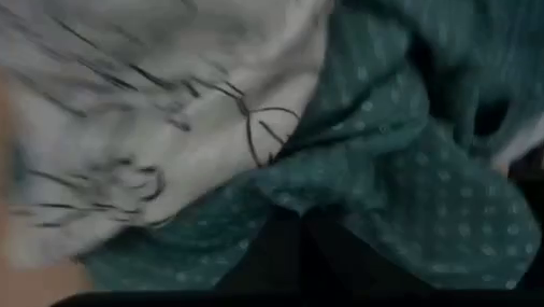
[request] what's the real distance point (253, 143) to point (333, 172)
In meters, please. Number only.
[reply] 0.029
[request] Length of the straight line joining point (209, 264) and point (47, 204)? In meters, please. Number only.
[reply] 0.071
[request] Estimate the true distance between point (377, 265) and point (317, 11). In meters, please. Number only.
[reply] 0.084
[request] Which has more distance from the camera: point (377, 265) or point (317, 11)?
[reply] point (317, 11)
